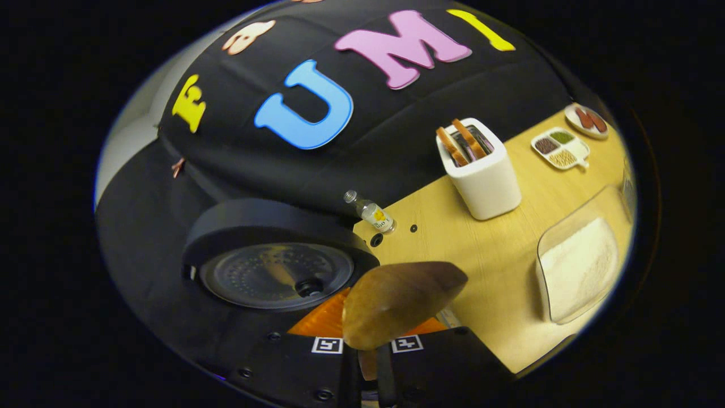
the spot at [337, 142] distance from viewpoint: 56.7 cm
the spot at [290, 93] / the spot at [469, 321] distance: 82.4 cm
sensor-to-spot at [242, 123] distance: 50.1 cm
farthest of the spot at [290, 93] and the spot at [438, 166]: the spot at [438, 166]
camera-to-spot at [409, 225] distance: 55.0 cm
